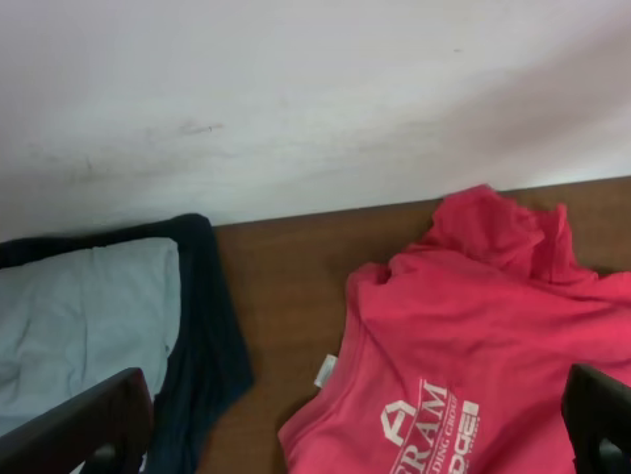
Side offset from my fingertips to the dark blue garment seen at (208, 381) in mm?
left: 149mm

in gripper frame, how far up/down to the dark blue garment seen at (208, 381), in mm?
down: 241mm

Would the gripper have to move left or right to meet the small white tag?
left

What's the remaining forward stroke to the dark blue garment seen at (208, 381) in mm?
244mm

